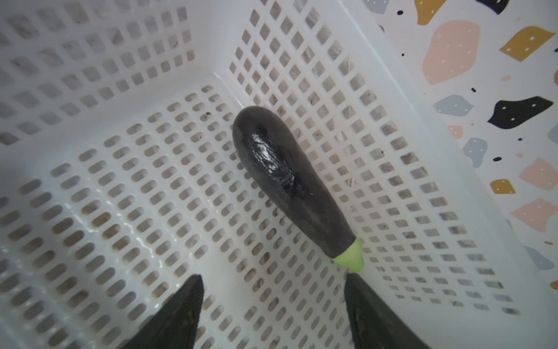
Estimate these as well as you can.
the dark purple eggplant at [274, 159] longest dimension:
6 inches
